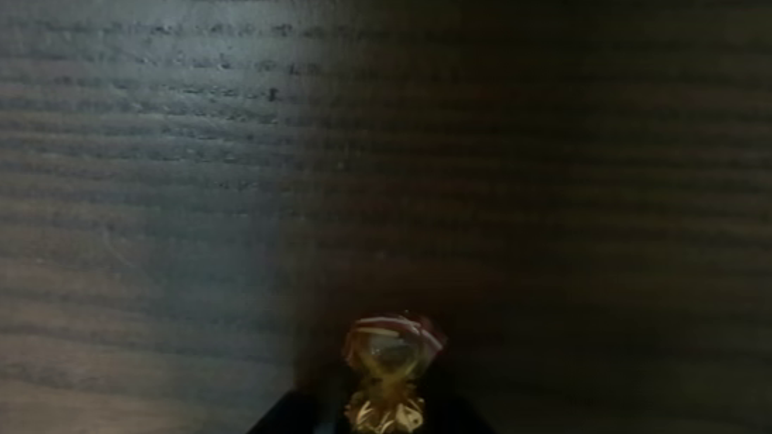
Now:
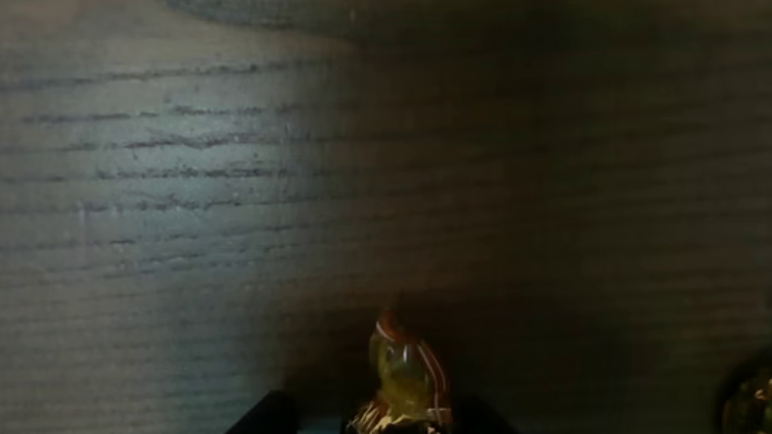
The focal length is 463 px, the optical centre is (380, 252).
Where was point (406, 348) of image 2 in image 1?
moved
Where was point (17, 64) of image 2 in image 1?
out of view
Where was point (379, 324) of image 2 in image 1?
moved
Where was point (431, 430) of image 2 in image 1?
on the gripper
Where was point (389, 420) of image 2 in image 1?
moved
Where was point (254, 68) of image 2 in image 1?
out of view
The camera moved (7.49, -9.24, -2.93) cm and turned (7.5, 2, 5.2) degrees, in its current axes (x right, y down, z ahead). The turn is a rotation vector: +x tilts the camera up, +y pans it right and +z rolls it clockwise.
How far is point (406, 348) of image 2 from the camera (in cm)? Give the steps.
Match in image 1: it moved, so can't triangulate
Depth by eye ≈ 8.0 cm
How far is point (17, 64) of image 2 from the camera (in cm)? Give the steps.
Match in image 1: out of view, so can't triangulate
Depth by eye ≈ 7.8 cm
